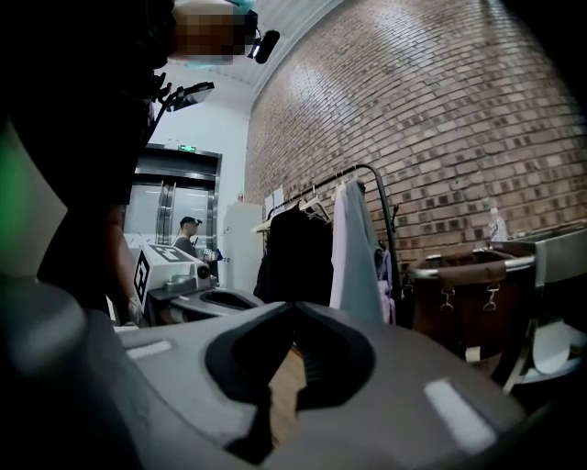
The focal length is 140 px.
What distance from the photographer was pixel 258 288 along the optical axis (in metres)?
1.183

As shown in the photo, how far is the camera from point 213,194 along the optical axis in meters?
2.439

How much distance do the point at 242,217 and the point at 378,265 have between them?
165.7 cm

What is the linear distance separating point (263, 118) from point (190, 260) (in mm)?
2986

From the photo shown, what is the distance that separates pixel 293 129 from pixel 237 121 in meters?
2.388

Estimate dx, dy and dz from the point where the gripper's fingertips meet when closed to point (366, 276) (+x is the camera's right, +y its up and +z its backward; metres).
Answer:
(0.201, -0.063, -0.241)

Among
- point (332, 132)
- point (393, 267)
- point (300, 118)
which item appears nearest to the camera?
point (393, 267)

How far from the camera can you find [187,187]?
7.186 feet

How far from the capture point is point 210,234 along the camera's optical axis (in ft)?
7.712

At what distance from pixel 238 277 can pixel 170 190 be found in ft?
7.036

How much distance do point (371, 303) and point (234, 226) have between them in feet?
5.548

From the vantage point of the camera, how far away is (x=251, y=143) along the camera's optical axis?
2.501m

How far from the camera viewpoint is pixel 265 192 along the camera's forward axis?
186.8 cm

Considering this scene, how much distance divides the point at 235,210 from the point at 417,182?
5.982 ft

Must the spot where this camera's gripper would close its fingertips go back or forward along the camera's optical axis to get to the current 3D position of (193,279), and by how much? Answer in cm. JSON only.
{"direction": "forward", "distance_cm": 4.5}

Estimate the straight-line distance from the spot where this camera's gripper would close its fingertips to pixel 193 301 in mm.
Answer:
102

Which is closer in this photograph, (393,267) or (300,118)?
(393,267)

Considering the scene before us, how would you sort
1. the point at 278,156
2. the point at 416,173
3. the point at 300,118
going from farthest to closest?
1. the point at 278,156
2. the point at 300,118
3. the point at 416,173

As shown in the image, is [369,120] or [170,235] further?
[170,235]

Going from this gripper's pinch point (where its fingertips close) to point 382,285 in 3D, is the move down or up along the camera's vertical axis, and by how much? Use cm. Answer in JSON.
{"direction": "down", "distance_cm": 12.4}

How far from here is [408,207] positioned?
0.593 m

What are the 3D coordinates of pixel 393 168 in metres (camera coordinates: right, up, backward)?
(0.550, 0.374, -0.644)

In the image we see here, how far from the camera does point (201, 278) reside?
162mm

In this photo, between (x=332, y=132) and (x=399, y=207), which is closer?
(x=399, y=207)

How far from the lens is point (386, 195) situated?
0.684 meters

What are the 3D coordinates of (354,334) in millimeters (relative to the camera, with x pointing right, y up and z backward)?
(31, -53, -61)

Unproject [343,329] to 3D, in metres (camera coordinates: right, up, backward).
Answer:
(0.027, -0.054, -0.068)
